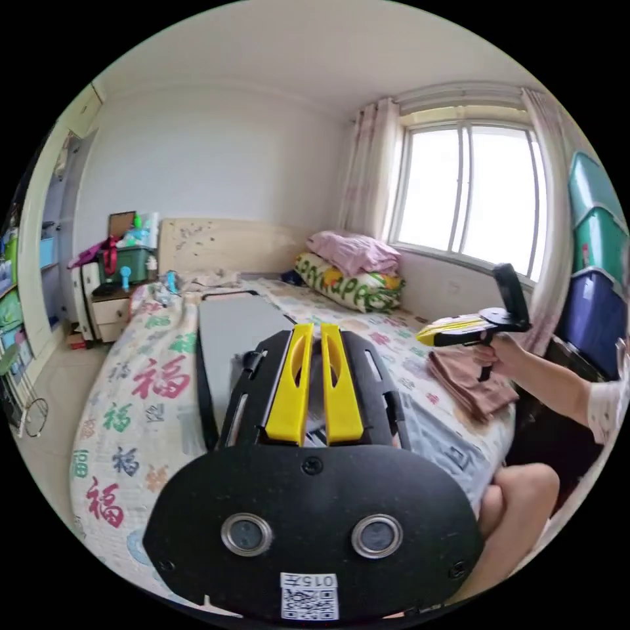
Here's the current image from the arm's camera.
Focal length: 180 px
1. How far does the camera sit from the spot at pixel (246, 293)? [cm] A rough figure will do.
147 centimetres.
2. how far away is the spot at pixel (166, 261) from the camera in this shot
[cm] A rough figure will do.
149 centimetres.
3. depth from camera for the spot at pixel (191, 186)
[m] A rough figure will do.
1.40 metres.
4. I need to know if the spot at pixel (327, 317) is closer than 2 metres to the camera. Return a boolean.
True
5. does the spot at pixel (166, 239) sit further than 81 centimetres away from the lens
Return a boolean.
True
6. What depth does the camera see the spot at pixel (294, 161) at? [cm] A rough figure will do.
183 centimetres.
